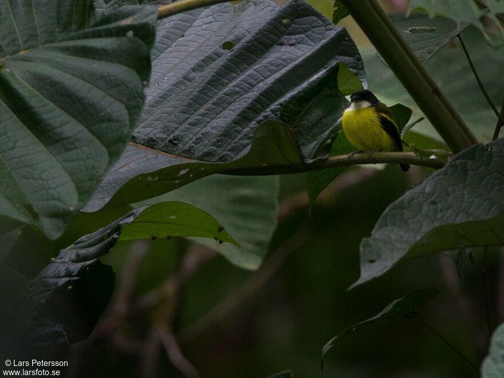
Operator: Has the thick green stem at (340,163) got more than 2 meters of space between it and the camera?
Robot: no
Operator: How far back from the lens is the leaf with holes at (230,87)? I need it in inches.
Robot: 36.1 inches
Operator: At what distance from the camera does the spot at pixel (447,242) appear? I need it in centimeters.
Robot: 75.1 centimeters
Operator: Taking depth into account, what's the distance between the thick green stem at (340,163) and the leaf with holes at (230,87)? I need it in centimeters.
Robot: 13.1 centimeters
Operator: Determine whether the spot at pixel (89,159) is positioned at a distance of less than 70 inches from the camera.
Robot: yes
